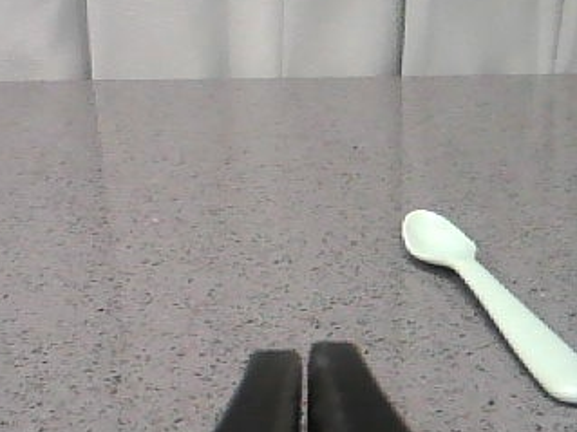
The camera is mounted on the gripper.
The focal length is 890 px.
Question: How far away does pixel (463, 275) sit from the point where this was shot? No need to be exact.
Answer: 16 in.

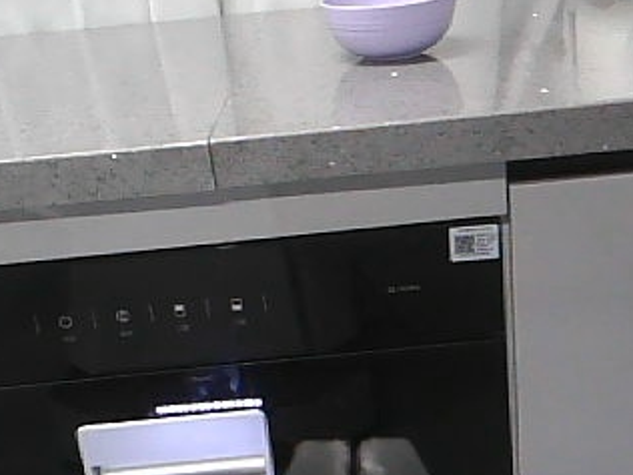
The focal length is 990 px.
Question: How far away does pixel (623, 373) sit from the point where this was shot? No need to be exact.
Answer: 33 in.

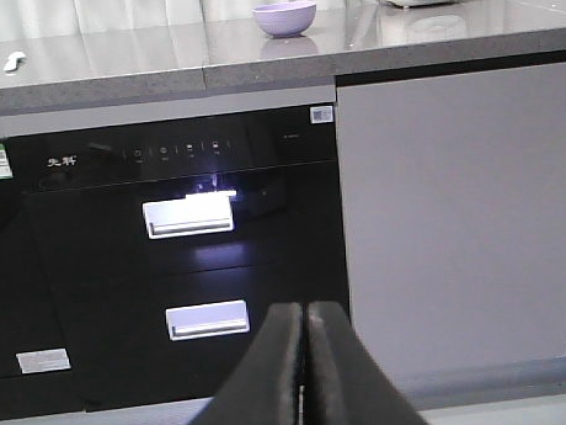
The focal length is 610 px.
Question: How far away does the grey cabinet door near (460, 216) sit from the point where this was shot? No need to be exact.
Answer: 47 in.

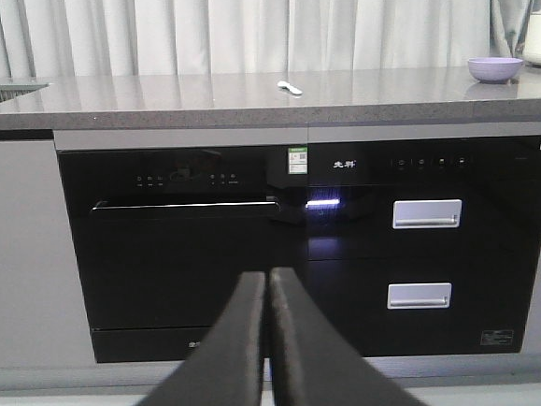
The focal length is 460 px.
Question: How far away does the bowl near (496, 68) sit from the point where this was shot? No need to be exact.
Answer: 46 in.

